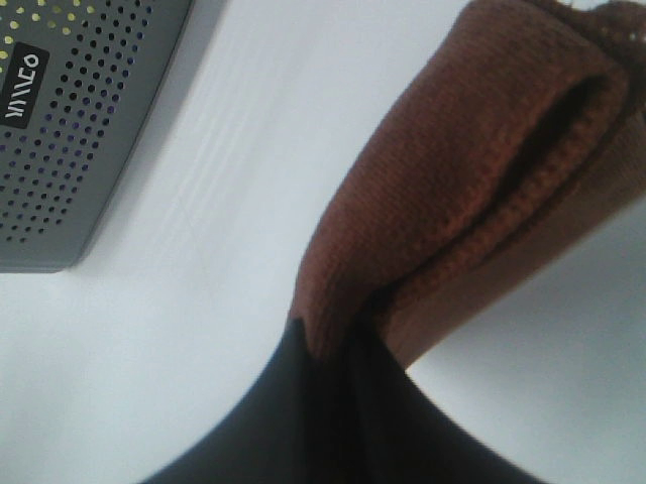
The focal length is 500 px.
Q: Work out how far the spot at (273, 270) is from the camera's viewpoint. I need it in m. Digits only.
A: 0.336
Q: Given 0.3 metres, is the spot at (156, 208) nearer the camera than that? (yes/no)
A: No.
